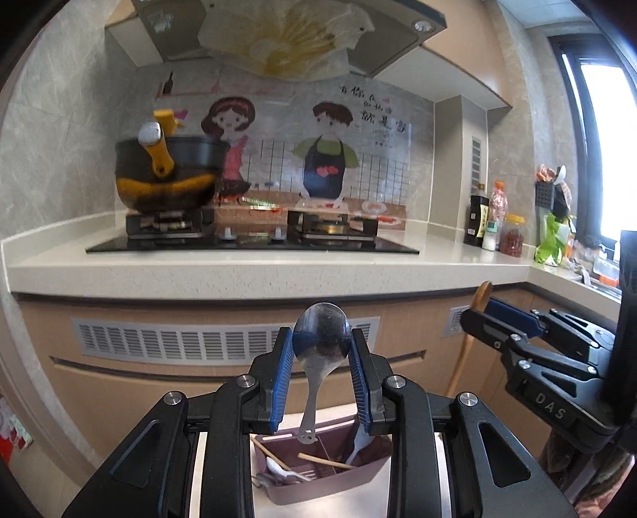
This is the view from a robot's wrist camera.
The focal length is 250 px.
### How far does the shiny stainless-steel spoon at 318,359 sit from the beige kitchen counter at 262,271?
~8.8in

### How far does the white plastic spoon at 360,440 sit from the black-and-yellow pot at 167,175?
~22.8in

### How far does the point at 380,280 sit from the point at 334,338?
~10.9in

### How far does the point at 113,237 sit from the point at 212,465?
~24.0in

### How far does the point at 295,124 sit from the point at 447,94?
~28.2in

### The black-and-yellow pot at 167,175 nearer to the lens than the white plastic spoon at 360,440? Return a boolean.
false

